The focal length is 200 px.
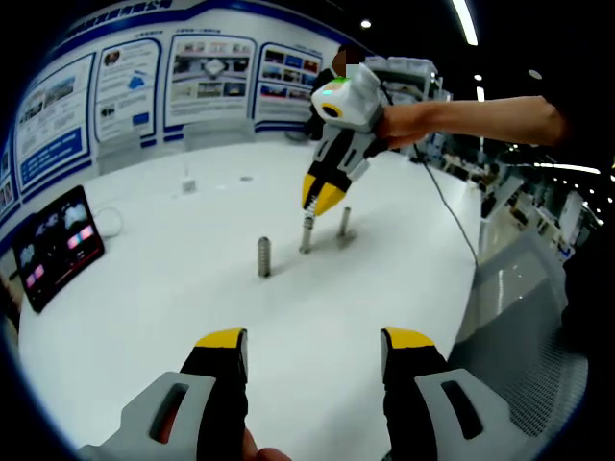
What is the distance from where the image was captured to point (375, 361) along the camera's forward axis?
0.174m

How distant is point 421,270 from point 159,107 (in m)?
2.230

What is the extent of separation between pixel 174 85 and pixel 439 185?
228.0cm

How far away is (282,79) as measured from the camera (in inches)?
74.87

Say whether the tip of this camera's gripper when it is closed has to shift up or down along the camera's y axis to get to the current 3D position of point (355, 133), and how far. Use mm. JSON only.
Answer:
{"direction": "up", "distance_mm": 190}

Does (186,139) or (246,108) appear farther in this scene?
(246,108)

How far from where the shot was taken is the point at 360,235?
1.220 ft

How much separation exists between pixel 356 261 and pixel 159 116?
2.124 m

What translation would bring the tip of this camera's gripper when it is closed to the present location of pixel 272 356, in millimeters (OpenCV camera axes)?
(-41, 59, 54)

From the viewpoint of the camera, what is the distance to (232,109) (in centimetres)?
177.0

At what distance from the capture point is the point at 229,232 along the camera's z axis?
0.325 metres

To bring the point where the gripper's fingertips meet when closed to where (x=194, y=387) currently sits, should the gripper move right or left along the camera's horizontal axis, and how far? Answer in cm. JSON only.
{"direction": "left", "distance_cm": 4.1}

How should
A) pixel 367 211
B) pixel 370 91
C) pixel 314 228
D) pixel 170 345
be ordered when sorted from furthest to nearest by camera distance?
pixel 367 211 → pixel 314 228 → pixel 370 91 → pixel 170 345

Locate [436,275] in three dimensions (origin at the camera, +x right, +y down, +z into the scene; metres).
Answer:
(0.216, 0.069, 0.298)

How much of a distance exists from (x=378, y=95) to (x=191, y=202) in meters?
0.416

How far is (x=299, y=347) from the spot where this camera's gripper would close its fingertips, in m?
0.088

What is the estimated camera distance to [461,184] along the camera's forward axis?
1121 mm

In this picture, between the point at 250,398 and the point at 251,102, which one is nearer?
the point at 250,398

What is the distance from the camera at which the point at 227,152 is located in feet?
2.746

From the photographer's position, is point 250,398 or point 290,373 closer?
point 250,398

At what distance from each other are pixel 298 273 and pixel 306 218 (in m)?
0.075

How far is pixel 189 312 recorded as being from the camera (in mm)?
191

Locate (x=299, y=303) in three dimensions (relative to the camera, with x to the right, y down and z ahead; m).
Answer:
(-0.014, 0.081, 0.230)

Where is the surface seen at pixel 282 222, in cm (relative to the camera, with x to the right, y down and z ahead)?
(-5.3, -2.4, 37.4)

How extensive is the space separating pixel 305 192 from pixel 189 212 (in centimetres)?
25.6

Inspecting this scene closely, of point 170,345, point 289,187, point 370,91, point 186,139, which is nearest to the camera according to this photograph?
point 170,345

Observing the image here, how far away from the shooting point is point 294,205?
1.450 ft
